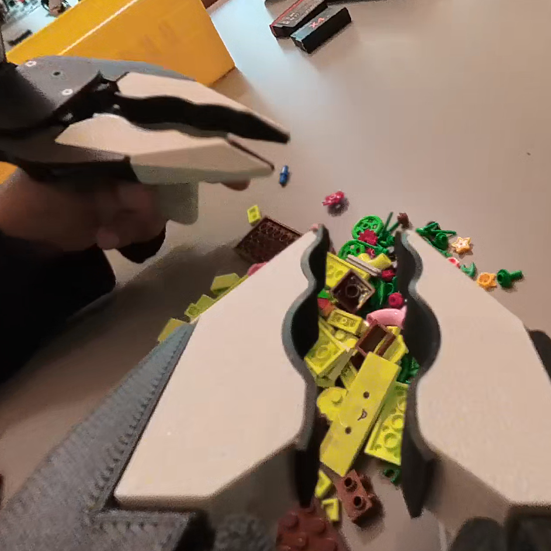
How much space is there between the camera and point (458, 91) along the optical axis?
0.984ft

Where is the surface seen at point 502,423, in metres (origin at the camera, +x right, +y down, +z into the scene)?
(0.036, 0.023, 0.068)

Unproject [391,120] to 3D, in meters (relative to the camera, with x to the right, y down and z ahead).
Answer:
(0.086, -0.110, 0.322)

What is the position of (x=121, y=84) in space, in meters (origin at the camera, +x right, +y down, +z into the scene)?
(-0.078, -0.105, 0.278)

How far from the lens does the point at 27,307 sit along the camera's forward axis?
1.142ft

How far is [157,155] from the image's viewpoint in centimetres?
23.6

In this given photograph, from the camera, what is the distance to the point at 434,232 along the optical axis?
0.754 ft

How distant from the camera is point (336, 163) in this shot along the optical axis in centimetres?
32.4

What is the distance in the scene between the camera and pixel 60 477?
0.239ft

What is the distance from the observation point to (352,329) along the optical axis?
0.695 ft

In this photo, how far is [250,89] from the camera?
18.83 inches

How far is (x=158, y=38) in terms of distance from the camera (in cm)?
49.1
